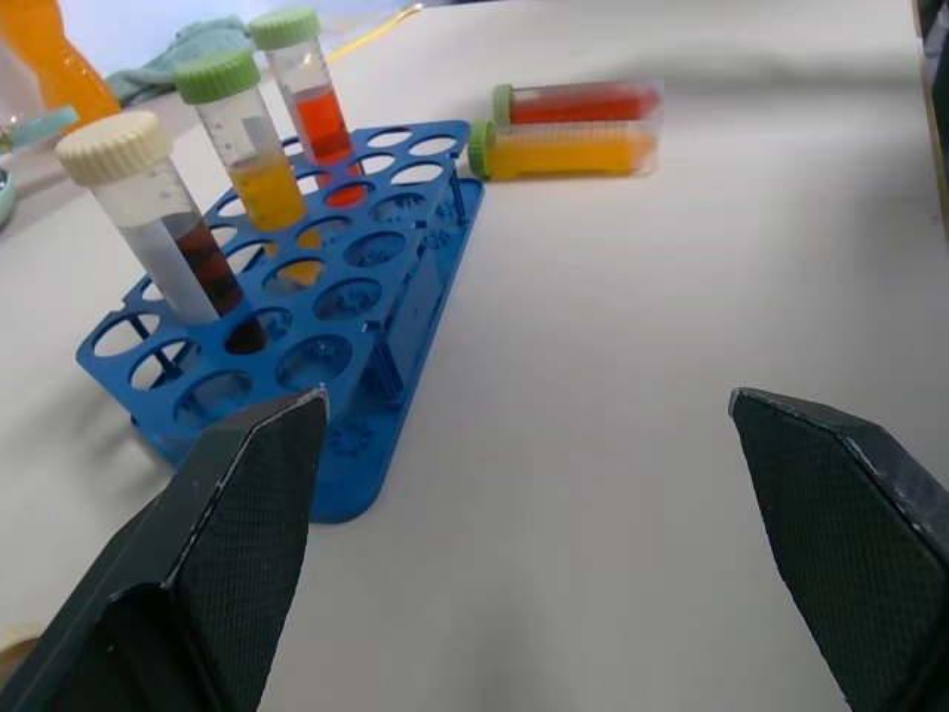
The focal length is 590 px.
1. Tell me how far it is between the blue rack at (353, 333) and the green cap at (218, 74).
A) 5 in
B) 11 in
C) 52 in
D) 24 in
A
